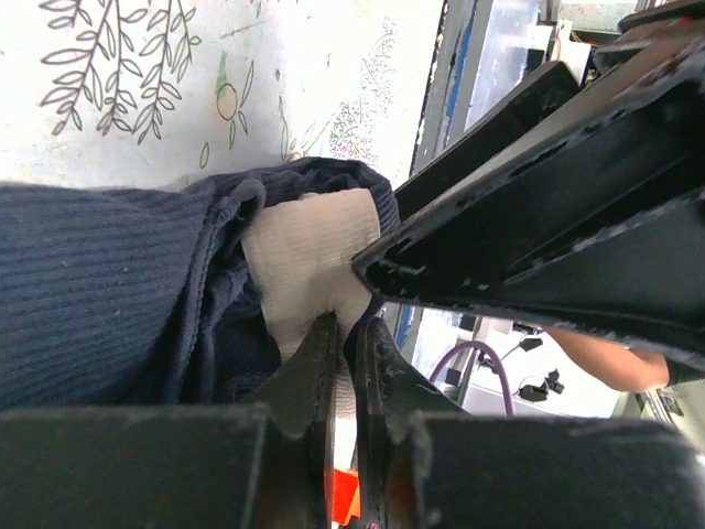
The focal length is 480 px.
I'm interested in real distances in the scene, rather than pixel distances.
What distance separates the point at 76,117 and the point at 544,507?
88 mm

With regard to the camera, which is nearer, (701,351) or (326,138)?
(701,351)

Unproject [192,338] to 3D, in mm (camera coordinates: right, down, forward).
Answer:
(-36, 17, 106)

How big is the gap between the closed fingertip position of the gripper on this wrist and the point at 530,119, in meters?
0.09

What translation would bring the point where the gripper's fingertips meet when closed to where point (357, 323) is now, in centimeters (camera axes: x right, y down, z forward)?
(0.1, -0.4, -1.8)

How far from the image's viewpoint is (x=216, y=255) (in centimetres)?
12.0

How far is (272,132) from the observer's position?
0.14 metres

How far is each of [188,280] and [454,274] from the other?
0.06m

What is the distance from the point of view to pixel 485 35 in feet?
1.20

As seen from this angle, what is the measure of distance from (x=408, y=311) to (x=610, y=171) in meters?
0.27

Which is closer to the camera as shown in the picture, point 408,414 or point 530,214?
point 408,414

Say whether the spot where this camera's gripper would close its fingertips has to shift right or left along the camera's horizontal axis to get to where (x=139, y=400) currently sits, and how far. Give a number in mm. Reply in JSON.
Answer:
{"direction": "left", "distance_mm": 45}

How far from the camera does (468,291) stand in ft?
0.38

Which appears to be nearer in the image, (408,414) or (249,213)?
(408,414)

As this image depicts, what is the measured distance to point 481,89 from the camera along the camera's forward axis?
1.372 feet

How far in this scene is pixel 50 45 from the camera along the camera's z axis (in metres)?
0.07

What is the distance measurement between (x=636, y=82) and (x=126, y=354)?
10.5cm

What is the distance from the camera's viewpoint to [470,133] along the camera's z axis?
0.16 metres

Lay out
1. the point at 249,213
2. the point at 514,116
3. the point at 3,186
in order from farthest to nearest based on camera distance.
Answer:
1. the point at 514,116
2. the point at 249,213
3. the point at 3,186

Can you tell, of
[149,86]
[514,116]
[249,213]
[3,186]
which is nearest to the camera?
[3,186]

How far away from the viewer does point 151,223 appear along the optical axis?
0.09 metres

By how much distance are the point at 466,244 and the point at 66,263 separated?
8.0 centimetres

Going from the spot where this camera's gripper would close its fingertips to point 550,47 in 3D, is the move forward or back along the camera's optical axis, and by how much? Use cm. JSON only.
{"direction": "forward", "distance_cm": 66.8}

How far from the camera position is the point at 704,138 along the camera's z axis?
3.37 inches

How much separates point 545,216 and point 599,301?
2.5cm

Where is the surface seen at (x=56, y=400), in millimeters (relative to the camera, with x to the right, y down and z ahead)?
(-51, 23, 81)

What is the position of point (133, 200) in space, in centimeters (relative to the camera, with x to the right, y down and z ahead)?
(-4.2, -1.3, 9.2)
